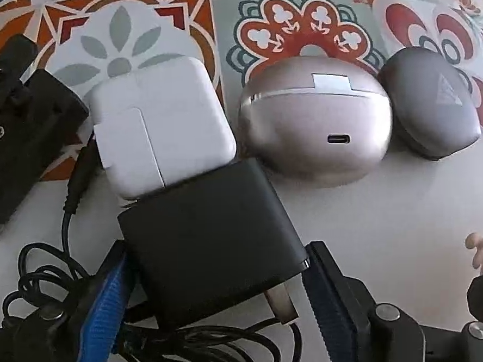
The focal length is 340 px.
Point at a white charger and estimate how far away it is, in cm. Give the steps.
Location: (163, 131)
Endpoints: (98, 149), (219, 101)
Span in pixels = sqrt((219 - 98)**2 + (149 - 101)**2) = 130 px
True span ~ 4.4 cm
Distance = focal length * true span / span in pixels = 340 * 4.4 / 130 = 11.5 cm
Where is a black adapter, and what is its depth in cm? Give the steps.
Location: (211, 241)
Endpoints: (139, 273), (285, 211)
Span in pixels = sqrt((285 - 139)**2 + (273 - 211)**2) = 159 px
True span ~ 5.0 cm
Distance = focal length * true span / span in pixels = 340 * 5.0 / 159 = 10.7 cm
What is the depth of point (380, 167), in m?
0.14
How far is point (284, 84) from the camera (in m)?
0.12
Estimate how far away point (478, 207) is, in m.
0.14
